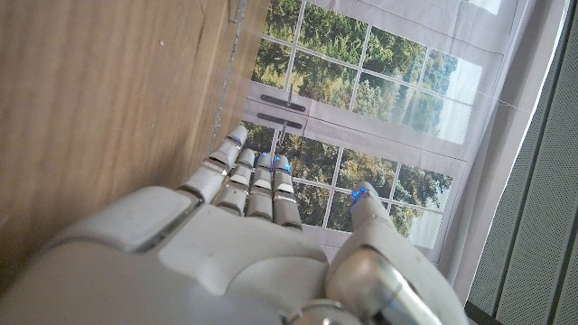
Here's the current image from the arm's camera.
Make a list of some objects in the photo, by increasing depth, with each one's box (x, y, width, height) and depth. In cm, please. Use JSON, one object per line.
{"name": "window print curtain", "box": [244, 0, 291, 265], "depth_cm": 60.7}
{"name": "gray perforated panel", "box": [468, 46, 93, 269], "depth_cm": 117.7}

